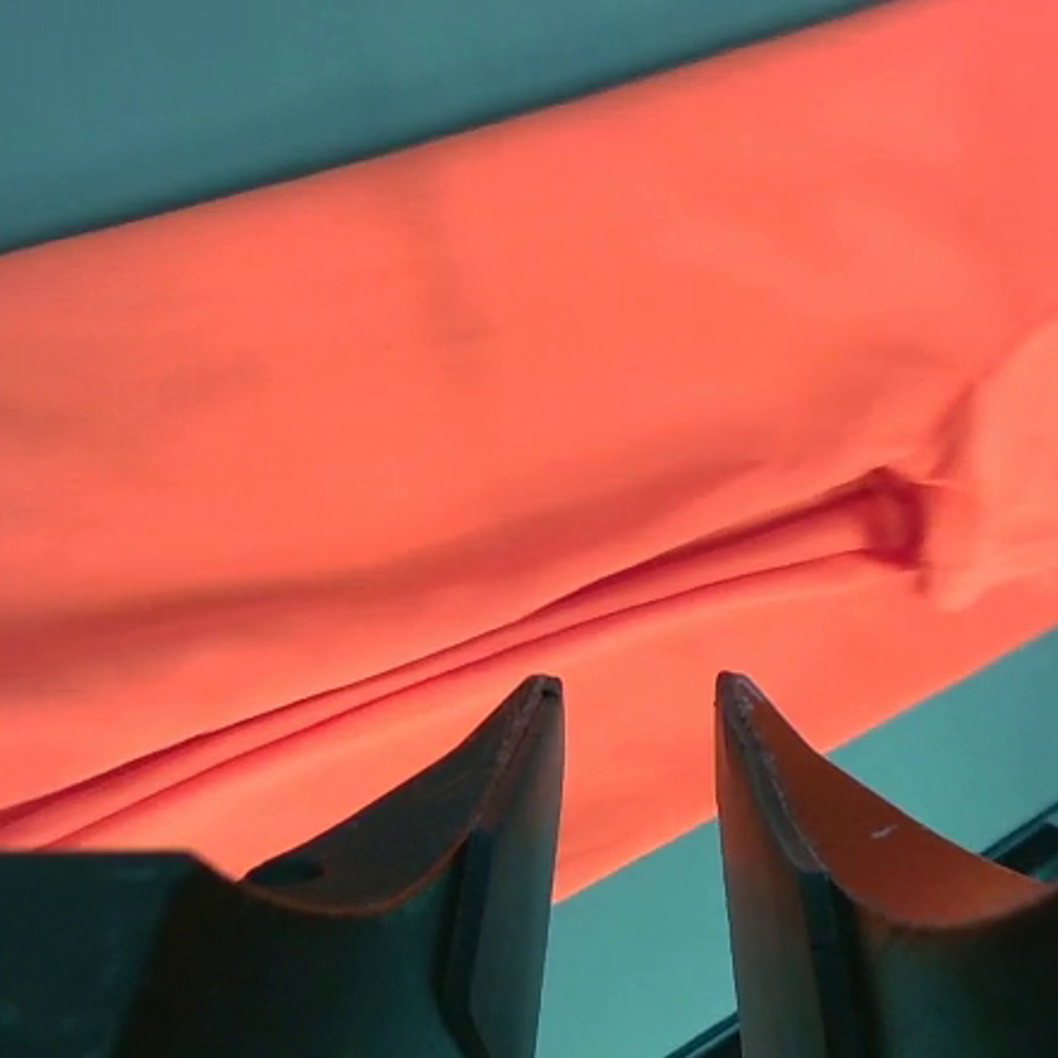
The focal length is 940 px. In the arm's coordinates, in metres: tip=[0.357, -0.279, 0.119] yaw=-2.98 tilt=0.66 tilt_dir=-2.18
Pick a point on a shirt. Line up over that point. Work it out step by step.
Shirt: at (451, 432)
Going straight down, the gripper lands at: (454, 517)
Offset right in the picture ≈ 0.001 m
Offset up in the picture ≈ 0.021 m
Picture right, in the arm's axes = (cos(yaw), sin(yaw)) = (cos(-2.98), sin(-2.98)) = (-0.987, -0.161)
Picture up, in the arm's axes = (-sin(yaw), cos(yaw)) = (0.161, -0.987)
Move = offset right × picture right + offset up × picture up = 0.001 × (-0.987, -0.161) + 0.021 × (0.161, -0.987) = (0.002, -0.021) m
Target = tip + move = (0.357, -0.279) + (0.002, -0.021) = (0.359, -0.300) m
Length of the move = √(0.002² + (-0.021)²) = 0.021 m
Lined up before moving (within 0.02 m)? 0.021 ≥ 0.02, so no
